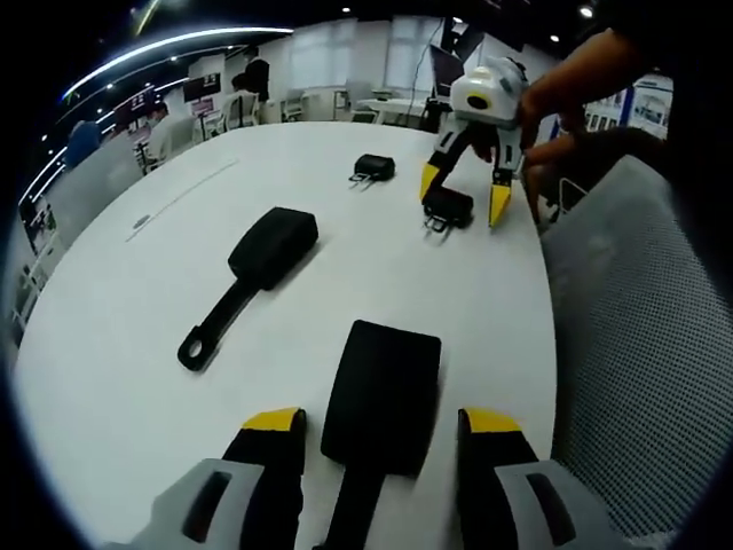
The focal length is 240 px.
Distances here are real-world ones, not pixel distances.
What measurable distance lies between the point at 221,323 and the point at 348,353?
10.4 centimetres

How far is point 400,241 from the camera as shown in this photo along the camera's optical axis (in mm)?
221

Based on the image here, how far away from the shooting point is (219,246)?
0.687ft

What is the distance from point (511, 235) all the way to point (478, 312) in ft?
0.443

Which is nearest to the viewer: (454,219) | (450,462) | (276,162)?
(450,462)

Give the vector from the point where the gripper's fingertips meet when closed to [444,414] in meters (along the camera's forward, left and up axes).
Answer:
(0.007, -0.035, -0.012)

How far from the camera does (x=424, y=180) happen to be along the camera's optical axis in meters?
0.260

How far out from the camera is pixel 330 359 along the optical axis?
14.3cm

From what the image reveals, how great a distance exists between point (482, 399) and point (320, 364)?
10.2cm

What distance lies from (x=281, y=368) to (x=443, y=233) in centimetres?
19.3

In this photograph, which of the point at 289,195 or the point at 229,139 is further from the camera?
the point at 229,139

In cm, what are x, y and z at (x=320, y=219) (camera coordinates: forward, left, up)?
(24.0, 5.9, 7.5)

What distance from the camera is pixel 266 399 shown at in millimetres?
122

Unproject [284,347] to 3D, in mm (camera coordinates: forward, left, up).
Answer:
(146, 60, -36)

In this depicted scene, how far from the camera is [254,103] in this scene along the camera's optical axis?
5.868 ft

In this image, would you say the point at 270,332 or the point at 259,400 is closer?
the point at 259,400

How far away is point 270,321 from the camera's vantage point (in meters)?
0.157

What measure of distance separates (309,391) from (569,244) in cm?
30.0

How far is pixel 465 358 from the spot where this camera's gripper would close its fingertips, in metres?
0.064

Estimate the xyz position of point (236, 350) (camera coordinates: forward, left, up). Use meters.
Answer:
(0.141, 0.095, -0.039)

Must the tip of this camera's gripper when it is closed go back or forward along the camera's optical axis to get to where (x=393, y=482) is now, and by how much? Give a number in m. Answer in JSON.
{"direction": "back", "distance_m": 0.019}

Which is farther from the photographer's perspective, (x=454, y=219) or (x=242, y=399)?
(x=454, y=219)

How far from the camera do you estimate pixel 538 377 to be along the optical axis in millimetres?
135

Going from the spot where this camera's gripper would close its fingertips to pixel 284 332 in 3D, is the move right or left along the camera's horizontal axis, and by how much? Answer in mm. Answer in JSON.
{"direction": "left", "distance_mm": 66}

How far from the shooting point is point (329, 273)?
0.624 feet

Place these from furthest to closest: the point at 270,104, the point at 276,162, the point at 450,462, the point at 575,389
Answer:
the point at 270,104 > the point at 276,162 > the point at 575,389 > the point at 450,462

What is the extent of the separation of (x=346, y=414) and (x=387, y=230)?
0.176m
